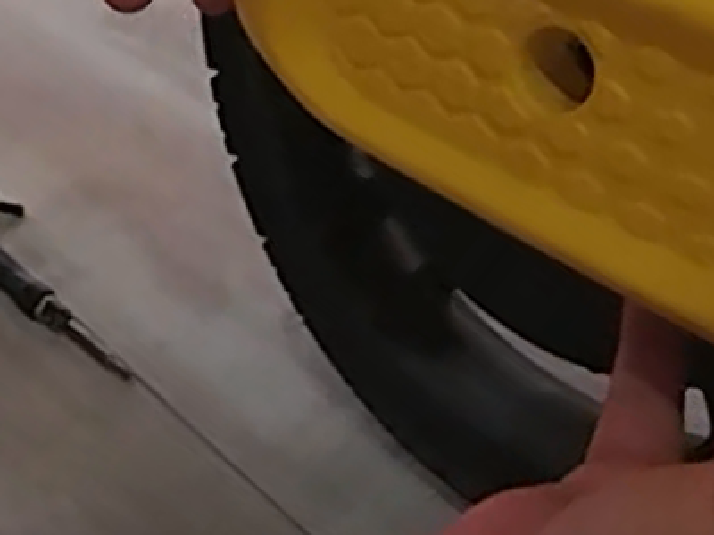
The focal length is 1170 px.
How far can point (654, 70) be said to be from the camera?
221 mm

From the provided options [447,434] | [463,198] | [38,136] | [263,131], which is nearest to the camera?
[463,198]

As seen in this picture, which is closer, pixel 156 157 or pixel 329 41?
pixel 329 41

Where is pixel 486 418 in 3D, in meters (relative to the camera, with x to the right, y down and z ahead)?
(0.046, 0.054, 0.417)

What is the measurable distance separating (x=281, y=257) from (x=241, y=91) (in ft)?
0.228

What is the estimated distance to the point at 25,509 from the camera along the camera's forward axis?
0.431 meters

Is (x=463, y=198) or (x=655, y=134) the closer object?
(x=655, y=134)

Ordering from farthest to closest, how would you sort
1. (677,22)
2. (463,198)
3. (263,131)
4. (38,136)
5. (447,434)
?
(38,136) > (263,131) > (447,434) > (463,198) > (677,22)

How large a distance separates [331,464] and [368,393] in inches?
1.29

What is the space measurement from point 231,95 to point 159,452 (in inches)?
5.76

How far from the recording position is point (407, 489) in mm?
455

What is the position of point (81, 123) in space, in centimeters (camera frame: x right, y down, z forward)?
(-13.8, -7.2, 57.7)

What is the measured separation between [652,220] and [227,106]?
27.1cm

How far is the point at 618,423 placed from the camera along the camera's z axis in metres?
0.261

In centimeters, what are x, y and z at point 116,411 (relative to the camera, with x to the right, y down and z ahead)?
(-9.7, 5.8, 46.6)

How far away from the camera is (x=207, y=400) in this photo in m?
0.474

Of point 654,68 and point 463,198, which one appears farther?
point 463,198

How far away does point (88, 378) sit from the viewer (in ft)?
1.559

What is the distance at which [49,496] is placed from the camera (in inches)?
17.16

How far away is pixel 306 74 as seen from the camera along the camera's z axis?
0.921ft

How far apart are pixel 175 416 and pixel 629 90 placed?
0.942ft

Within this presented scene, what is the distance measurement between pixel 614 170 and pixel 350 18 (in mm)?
73

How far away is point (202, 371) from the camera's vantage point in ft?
1.586
